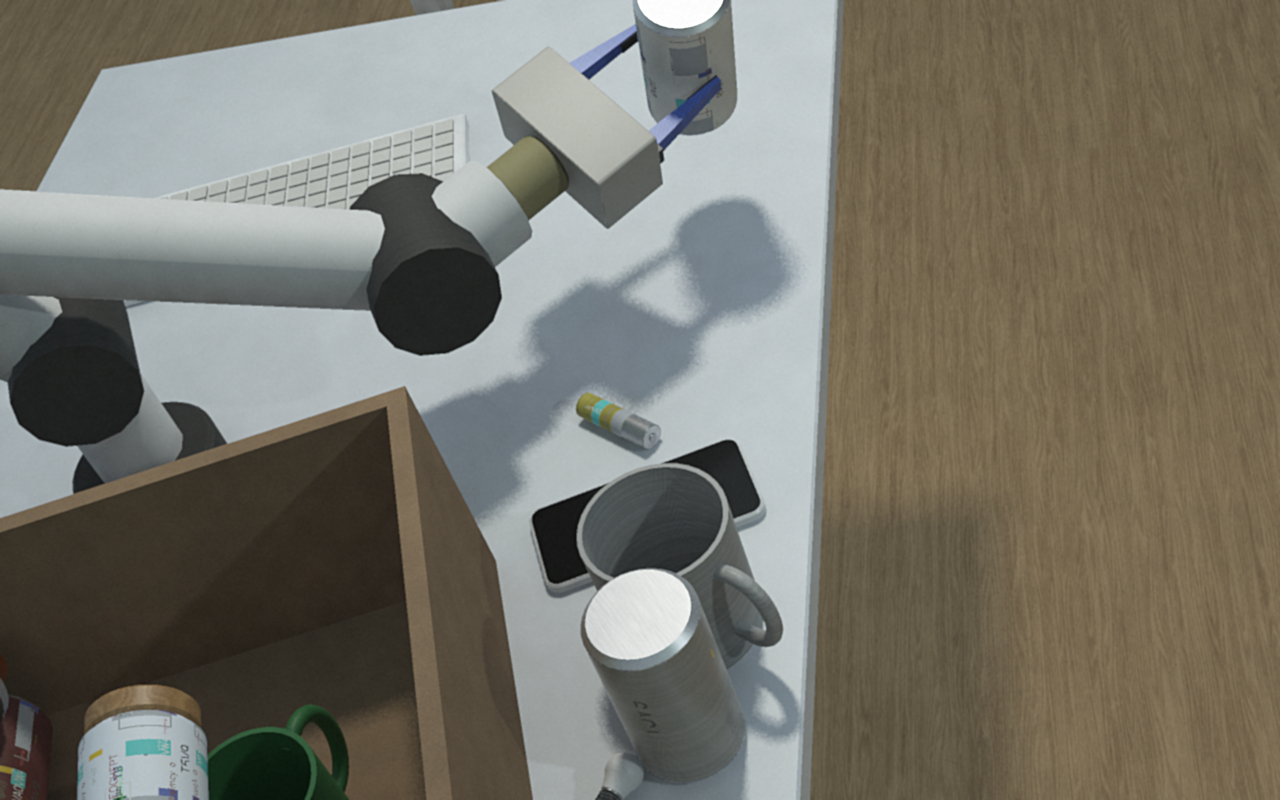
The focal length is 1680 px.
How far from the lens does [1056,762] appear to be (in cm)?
193.6

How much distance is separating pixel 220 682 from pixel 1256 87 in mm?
2095

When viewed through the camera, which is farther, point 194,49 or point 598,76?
point 194,49

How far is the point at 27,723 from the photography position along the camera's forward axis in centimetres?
104.4

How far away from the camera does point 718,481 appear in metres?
1.09

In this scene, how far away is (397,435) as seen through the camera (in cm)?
96.4

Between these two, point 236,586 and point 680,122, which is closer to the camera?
point 236,586

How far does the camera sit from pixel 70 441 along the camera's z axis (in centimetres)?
113.9

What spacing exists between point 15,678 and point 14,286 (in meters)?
0.26

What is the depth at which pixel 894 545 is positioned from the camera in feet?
7.25

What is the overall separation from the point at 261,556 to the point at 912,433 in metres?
1.43

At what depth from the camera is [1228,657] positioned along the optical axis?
1.97m

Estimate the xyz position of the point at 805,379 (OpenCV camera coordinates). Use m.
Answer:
(0.113, -0.014, 1.149)

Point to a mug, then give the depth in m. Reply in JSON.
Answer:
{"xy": [672, 538], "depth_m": 1.042}

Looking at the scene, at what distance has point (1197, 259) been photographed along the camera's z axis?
2.42 meters

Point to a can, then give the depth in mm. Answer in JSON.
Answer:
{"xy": [687, 57], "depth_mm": 1128}

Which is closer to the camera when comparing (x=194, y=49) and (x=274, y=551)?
(x=274, y=551)

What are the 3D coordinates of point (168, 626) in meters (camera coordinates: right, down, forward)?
(-0.303, 0.146, 1.078)

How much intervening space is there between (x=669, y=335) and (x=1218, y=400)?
126.6 centimetres
